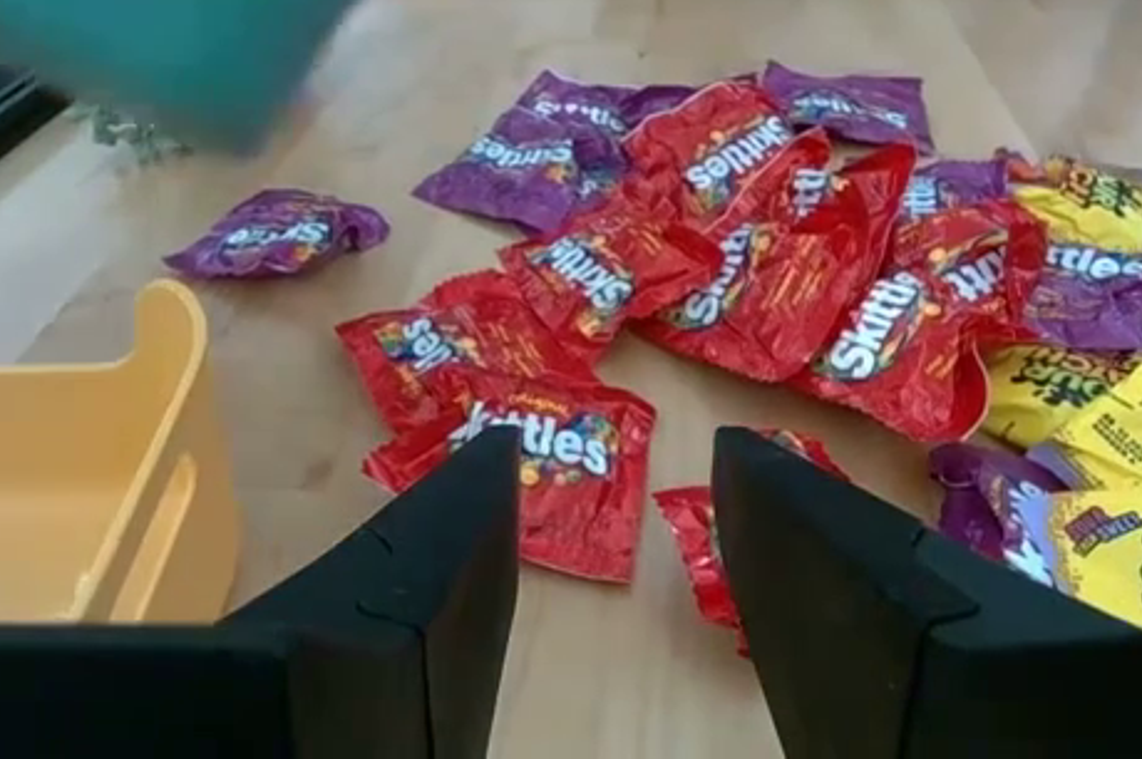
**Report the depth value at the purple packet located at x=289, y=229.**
Approx. 33.5 cm

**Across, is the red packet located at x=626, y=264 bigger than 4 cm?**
Yes

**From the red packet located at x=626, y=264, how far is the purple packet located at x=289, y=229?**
Approx. 14.3 cm

